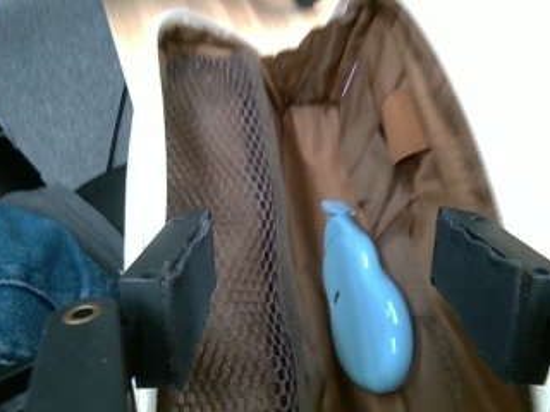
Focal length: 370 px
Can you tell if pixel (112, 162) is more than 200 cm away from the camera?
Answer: Nope
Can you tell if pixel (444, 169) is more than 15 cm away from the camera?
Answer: Nope
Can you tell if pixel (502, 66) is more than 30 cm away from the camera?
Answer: Nope
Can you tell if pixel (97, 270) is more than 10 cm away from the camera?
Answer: Yep
